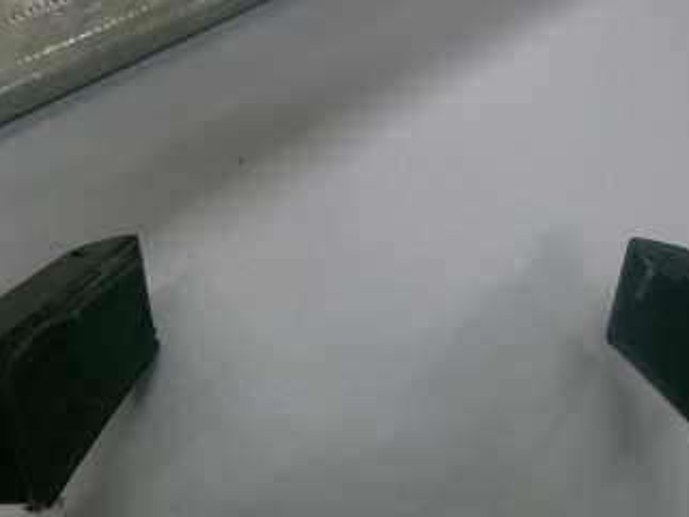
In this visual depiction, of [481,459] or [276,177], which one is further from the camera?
[276,177]

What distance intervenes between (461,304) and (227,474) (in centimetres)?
6.0

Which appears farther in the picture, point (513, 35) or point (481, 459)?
point (513, 35)

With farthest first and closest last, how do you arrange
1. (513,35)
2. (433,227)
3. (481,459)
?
(513,35) > (433,227) > (481,459)

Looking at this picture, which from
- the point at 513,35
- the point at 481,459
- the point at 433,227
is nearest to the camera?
the point at 481,459

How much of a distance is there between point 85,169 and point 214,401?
65 millimetres

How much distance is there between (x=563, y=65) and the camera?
13.6 centimetres

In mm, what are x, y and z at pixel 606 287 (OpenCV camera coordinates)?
(62, 7, 109)

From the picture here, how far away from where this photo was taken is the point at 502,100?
130 millimetres

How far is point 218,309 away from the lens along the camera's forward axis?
0.332ft

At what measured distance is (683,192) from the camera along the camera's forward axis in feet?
0.40

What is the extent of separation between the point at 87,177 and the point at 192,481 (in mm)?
73

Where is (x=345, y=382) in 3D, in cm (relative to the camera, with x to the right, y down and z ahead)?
(0.0, 2.6, 9.7)

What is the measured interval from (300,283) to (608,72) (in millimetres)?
112

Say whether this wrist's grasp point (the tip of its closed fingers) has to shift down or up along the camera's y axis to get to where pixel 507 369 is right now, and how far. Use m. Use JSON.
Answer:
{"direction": "down", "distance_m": 0.028}

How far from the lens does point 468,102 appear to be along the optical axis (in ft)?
0.42

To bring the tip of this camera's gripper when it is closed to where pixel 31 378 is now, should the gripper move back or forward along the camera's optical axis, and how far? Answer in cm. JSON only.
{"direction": "back", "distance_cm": 5.0}

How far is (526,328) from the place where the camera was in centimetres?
10.4

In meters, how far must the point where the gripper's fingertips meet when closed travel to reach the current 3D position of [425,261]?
0.01

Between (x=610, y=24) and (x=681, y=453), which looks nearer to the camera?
(x=681, y=453)

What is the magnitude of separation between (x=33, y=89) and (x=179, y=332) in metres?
0.07

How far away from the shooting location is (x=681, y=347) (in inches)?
2.83

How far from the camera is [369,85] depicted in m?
0.13

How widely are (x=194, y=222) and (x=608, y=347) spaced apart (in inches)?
3.86

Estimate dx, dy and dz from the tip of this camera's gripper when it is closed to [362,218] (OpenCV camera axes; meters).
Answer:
(-0.002, -0.005, 0.004)

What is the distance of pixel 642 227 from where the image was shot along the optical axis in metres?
0.12

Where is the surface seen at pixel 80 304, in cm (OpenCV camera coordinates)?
(-3.7, 0.7, 6.7)
